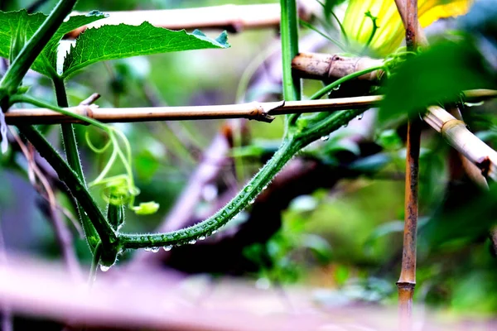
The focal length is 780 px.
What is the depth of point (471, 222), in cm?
37.5
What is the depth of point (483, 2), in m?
0.402
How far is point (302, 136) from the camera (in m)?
0.605
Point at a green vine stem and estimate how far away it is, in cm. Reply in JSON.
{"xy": [244, 192], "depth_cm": 56.4}
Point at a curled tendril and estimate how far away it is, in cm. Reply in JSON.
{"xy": [121, 181], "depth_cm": 55.6}
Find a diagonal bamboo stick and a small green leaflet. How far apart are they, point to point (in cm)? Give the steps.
Diagonal bamboo stick: at (207, 112), depth ≈ 51.1 cm
Small green leaflet: at (133, 44), depth ≈ 54.2 cm
Difference across the image ≈ 7.2 cm
Depth difference = 54.2 - 51.1 = 3.1 cm
Straight-line distance = √(difference across the image² + depth difference²) = √(7.2² + 3.1²) = 7.8 cm
